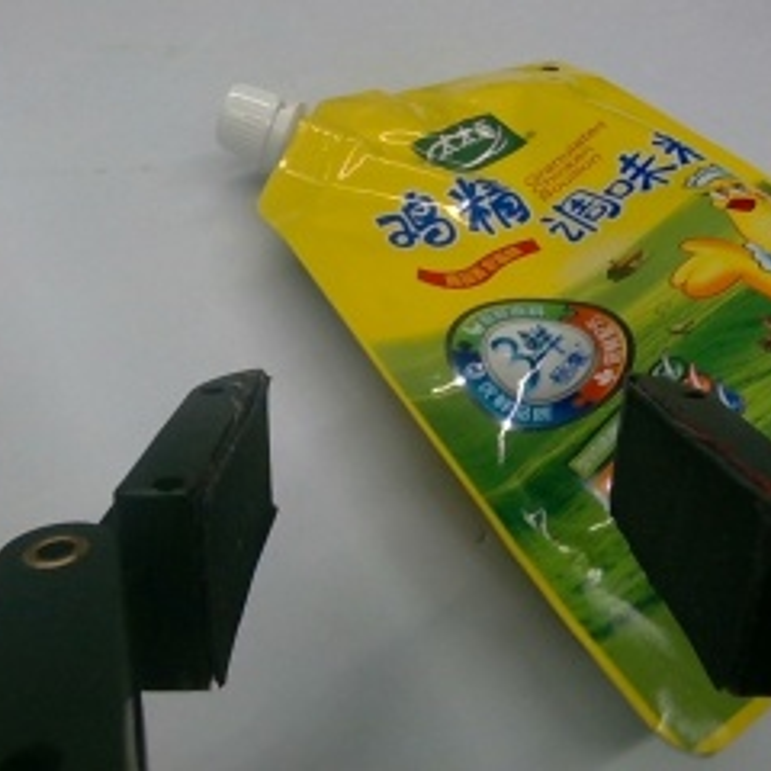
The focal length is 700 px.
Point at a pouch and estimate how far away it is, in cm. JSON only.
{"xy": [592, 290], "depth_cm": 16.9}
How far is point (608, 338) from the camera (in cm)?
15.6
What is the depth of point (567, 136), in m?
0.21
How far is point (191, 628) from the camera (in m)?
0.07
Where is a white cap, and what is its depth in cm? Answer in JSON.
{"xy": [252, 123], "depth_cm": 20.0}
